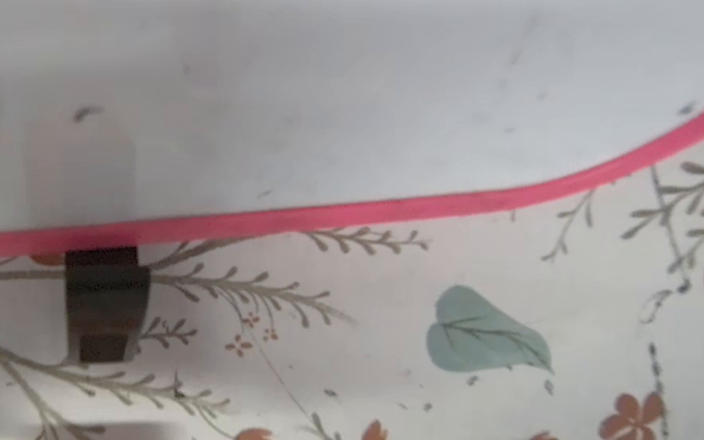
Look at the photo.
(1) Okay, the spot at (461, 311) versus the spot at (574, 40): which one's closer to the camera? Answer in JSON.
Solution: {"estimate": "spot at (574, 40)"}
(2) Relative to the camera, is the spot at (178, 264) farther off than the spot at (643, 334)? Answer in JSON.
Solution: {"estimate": false}
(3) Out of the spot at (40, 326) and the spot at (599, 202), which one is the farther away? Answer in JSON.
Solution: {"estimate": "spot at (599, 202)"}
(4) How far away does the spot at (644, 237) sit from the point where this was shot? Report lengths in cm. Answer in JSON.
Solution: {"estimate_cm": 15.3}
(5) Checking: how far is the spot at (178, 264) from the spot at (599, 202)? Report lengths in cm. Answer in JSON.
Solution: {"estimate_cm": 9.6}
